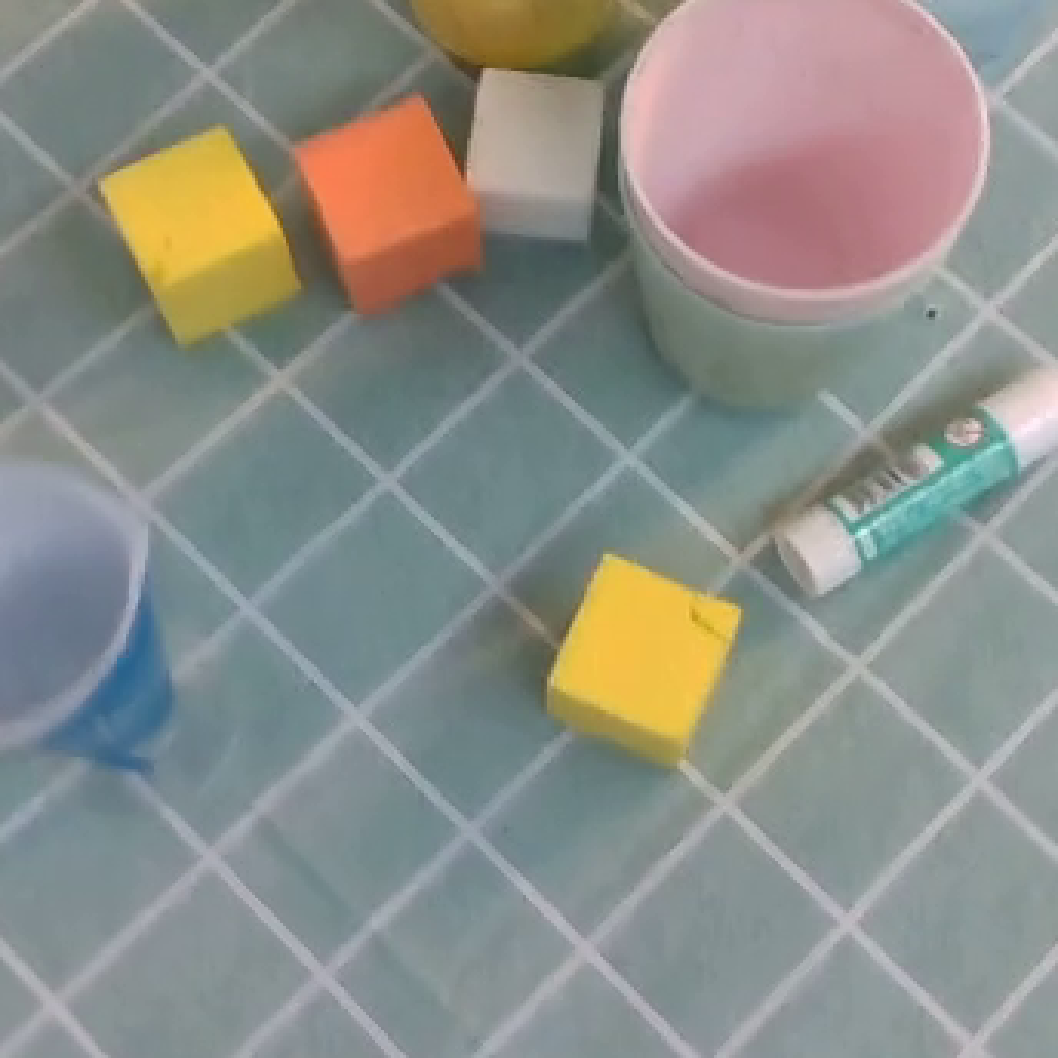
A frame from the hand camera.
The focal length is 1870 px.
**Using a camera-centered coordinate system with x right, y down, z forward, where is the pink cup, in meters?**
(0.051, -0.086, 0.439)

